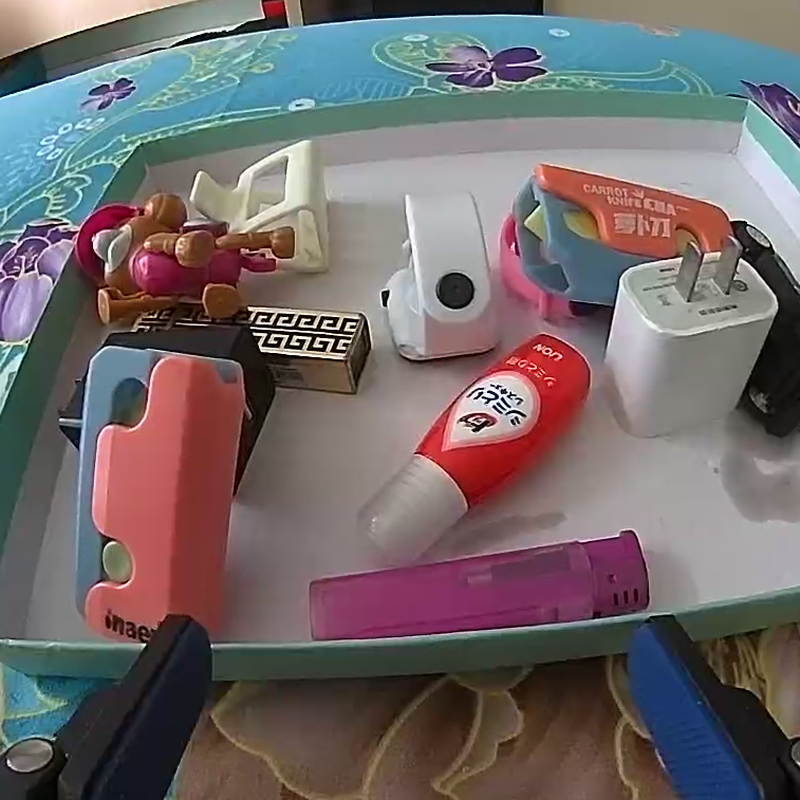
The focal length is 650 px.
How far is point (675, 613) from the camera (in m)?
0.12
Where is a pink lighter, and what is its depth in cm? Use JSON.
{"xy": [562, 582], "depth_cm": 14.5}
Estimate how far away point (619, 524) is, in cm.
16.3
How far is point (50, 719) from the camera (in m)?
0.14
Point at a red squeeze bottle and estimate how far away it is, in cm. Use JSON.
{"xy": [515, 410], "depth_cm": 16.2}
